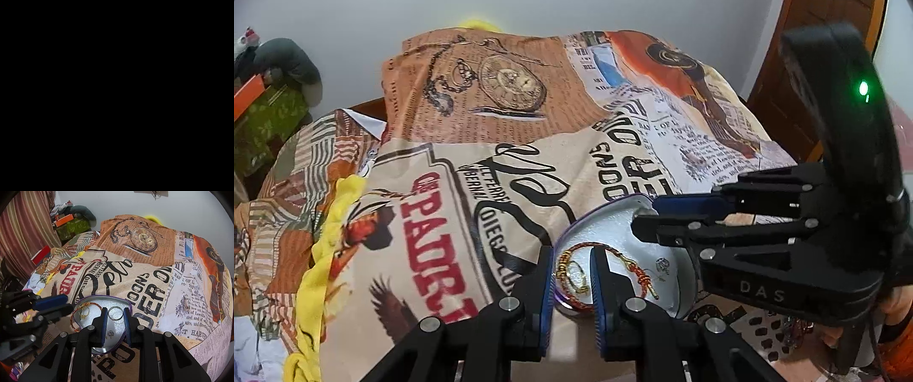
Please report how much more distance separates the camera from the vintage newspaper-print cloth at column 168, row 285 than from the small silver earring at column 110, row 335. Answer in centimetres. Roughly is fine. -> 5
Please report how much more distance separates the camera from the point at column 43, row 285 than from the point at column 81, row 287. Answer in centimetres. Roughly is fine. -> 29
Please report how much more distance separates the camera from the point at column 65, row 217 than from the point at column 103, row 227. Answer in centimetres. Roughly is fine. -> 46
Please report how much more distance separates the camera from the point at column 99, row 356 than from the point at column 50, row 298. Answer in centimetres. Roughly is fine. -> 2
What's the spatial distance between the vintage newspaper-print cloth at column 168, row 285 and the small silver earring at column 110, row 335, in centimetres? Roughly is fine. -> 16
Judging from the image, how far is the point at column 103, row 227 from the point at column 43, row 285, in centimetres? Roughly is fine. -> 54
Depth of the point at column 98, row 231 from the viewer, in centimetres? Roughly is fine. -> 72
